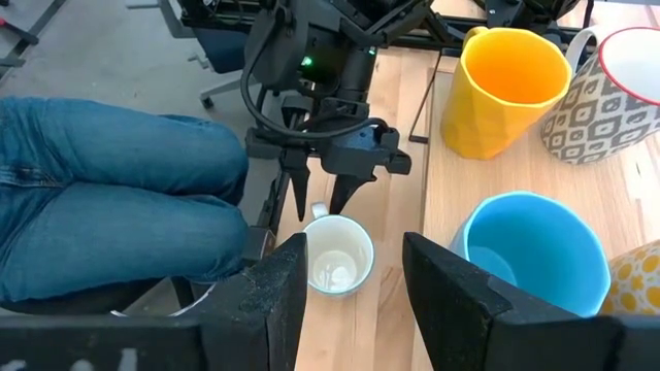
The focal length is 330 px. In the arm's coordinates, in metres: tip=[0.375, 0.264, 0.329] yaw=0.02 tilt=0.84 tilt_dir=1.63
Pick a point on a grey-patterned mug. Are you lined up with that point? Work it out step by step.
Grey-patterned mug: pixel (603, 117)
Spot straight below the gripper: (347, 329)
Gap right in the image ≈ 0.208 m
Gap up in the image ≈ 0.141 m
Image right, in the arm's axes = (cos(yaw), sin(yaw)) = (cos(0.02), sin(0.02)) = (1.000, 0.020)
Image up, in the arm's axes = (-sin(yaw), cos(yaw)) = (-0.020, 1.000)
Move = gap right × image right + gap up × image up = 0.208 × (1.000, 0.020) + 0.141 × (-0.020, 1.000) = (0.205, 0.145) m
New position = tip + move = (0.375, 0.264) + (0.205, 0.145) = (0.580, 0.409) m
Distance to move = √(0.205² + 0.145²) = 0.251 m
Lined up (within 0.02 m)? 0.251 ≥ 0.02, so no
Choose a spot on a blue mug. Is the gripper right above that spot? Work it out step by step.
Blue mug: pixel (523, 237)
Spot straight below the gripper: (347, 329)
Gap right in the image ≈ 0.136 m
Gap up in the image ≈ 0.051 m
Image right, in the arm's axes = (cos(yaw), sin(yaw)) = (cos(0.02), sin(0.02)) = (1.000, 0.020)
Image up, in the arm's axes = (-sin(yaw), cos(yaw)) = (-0.020, 1.000)
Move = gap right × image right + gap up × image up = 0.136 × (1.000, 0.020) + 0.051 × (-0.020, 1.000) = (0.135, 0.054) m
New position = tip + move = (0.375, 0.264) + (0.135, 0.054) = (0.510, 0.318) m
Distance to move = √(0.135² + 0.054²) = 0.145 m
Lined up (within 0.02 m)? 0.145 ≥ 0.02, so no
